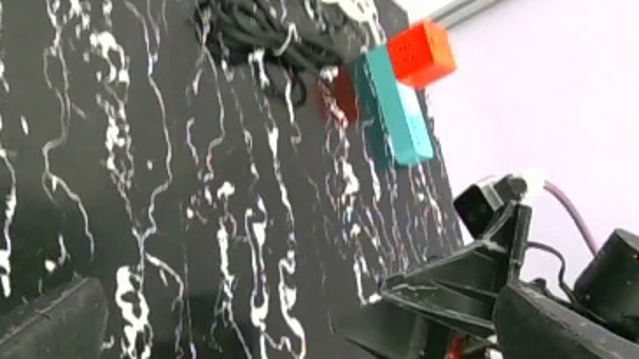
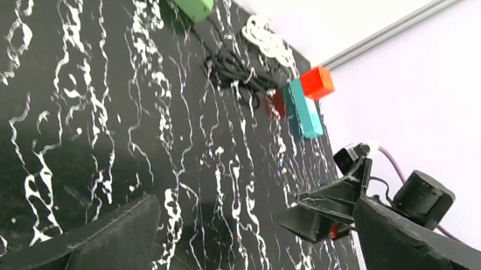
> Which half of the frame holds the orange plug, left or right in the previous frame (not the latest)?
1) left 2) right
2) right
